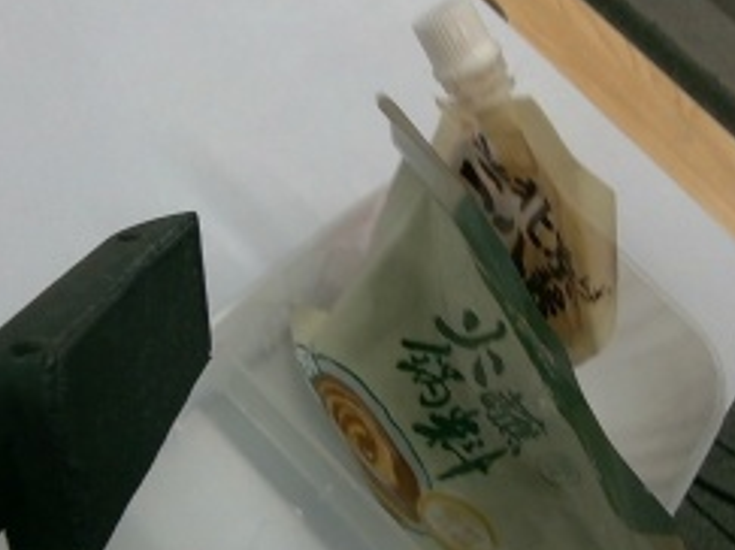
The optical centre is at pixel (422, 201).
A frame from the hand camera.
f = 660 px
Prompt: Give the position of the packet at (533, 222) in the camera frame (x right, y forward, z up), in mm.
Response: (33, 195, -6)

